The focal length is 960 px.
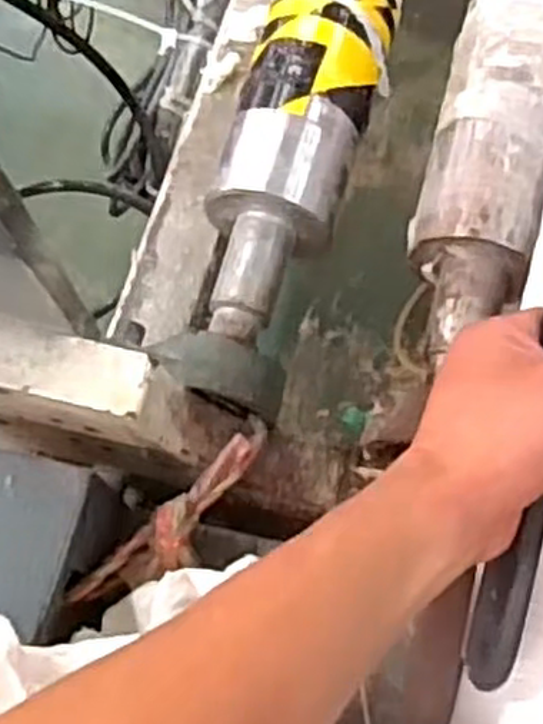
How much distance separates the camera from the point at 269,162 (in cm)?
51.3

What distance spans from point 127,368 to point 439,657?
0.596ft

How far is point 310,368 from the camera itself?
142.7 centimetres

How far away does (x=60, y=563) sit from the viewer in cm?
41.3

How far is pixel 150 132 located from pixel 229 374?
9.71 inches

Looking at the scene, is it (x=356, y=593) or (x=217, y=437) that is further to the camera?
(x=217, y=437)

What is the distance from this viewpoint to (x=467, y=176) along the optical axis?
49.0cm

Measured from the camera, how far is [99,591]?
0.45m

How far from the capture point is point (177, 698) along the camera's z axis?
0.927 ft

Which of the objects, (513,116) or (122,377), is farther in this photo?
(513,116)

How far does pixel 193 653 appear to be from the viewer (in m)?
0.29

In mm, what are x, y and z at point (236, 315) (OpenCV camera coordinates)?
(-18, -24, 494)

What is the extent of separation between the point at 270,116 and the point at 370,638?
0.31m

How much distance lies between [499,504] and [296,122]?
262mm

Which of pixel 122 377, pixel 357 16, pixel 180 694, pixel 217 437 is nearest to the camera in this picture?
pixel 180 694

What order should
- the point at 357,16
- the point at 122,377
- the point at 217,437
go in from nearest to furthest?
the point at 122,377
the point at 217,437
the point at 357,16

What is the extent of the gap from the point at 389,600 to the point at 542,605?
108mm

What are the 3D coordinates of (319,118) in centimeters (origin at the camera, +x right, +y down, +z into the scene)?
(2.6, -13.1, 51.3)

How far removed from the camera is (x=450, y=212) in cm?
48.2

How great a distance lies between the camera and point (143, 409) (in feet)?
1.42

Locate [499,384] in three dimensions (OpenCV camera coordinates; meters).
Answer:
(0.085, 0.008, 0.351)

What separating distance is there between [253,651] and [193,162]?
1.203ft

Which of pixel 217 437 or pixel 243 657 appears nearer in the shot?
pixel 243 657
